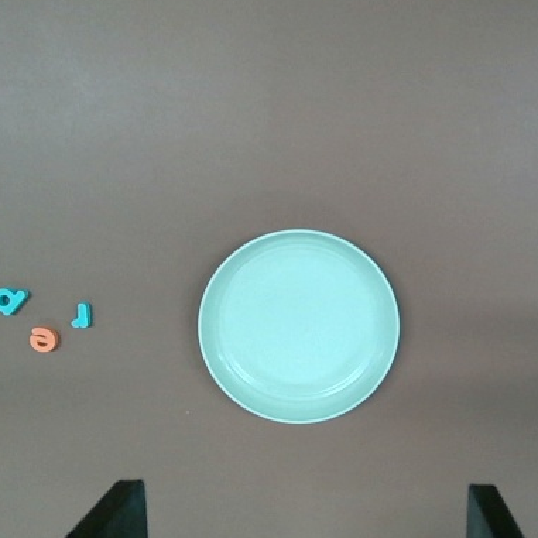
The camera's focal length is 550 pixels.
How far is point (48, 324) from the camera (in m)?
0.555
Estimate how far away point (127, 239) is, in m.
0.542
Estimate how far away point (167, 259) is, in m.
0.547
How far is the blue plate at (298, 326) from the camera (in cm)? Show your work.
True size ≈ 19.9 cm
Edge pixels: (198, 326), (398, 326)
Size in pixels = 398 − 198 = 200 px
Distance from the camera = focal length × true size / size in pixels = 550 × 19.9 / 200 = 54.7 cm
